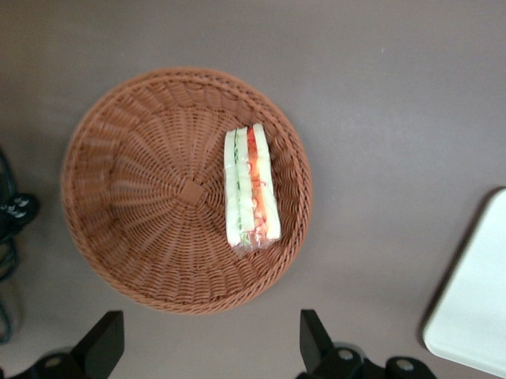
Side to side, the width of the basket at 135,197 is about 28.9 cm.
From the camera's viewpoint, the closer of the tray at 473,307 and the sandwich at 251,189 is the sandwich.
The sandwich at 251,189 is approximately 5.0 cm in width.
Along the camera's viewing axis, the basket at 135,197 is 39.3 cm out.
